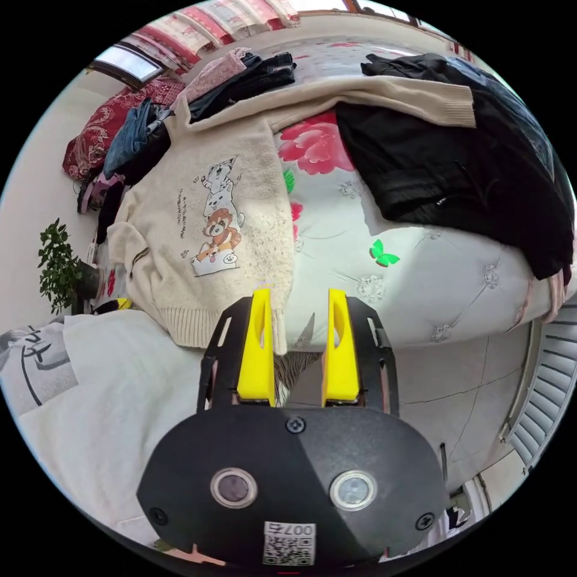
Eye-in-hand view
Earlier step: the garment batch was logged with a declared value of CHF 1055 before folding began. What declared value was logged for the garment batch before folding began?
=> The declared value logged for the garment batch was CHF 1055.
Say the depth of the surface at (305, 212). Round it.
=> It's 0.23 m away.
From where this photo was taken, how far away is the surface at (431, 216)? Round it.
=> Estimated at 0.17 m.
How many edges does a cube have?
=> A cube has 12 edges.
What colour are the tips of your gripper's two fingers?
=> Yellow
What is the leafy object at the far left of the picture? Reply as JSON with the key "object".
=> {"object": "potted plant"}
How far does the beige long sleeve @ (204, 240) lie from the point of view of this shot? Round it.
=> Its depth is about 0.27 m.
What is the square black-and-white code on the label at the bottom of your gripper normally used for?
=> Being scanned to read information
